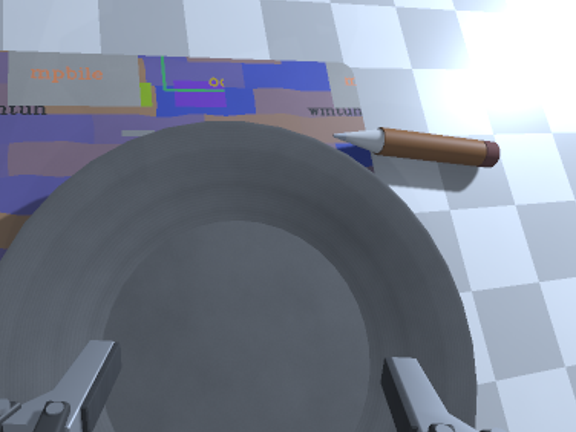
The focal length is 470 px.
Input: Depth estimate for the plate located at <227, 356>, please. Report lengths in cm.
Output: about 24.0cm
Input: Relative to the camera, is the spot at pixel <143, 405> nearer than the marker located at <425, 146>? Answer yes or no.
Output: yes
Input: Between the marker located at <425, 146> and the plate located at <227, 356>, what's the distance in cm?
Output: about 17.5cm
